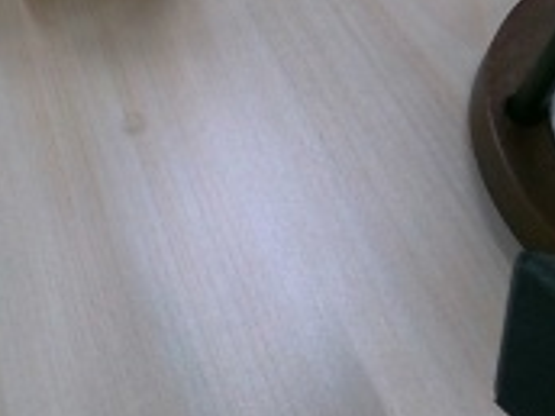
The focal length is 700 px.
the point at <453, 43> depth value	18.3 cm
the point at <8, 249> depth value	14.2 cm
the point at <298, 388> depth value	13.5 cm
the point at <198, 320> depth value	13.9 cm
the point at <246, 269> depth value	14.6 cm
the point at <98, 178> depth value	15.3 cm
